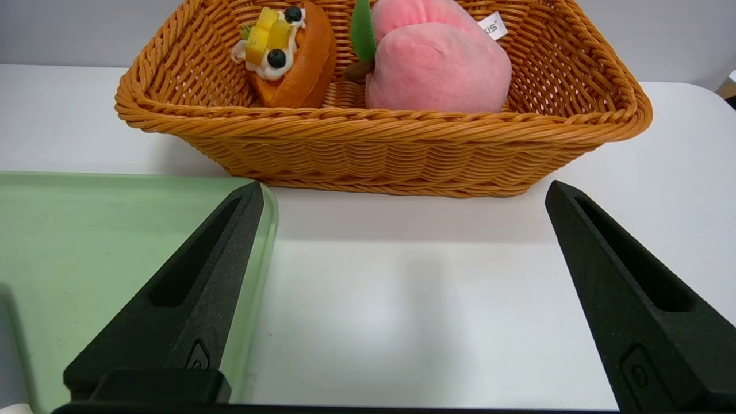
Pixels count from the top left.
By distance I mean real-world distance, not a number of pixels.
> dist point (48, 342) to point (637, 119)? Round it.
33 cm
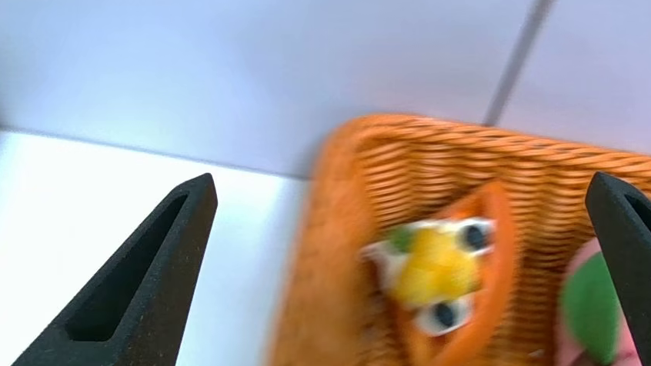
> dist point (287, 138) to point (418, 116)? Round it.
9 cm
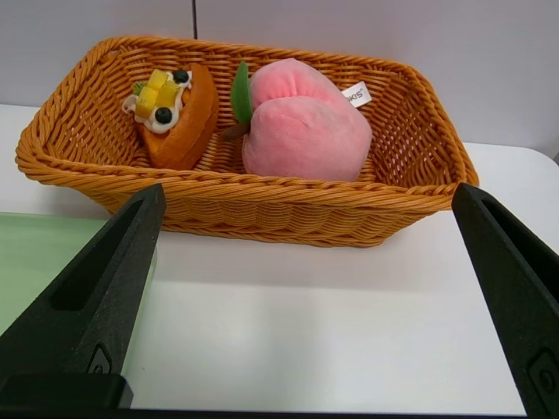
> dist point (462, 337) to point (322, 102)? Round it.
20 cm
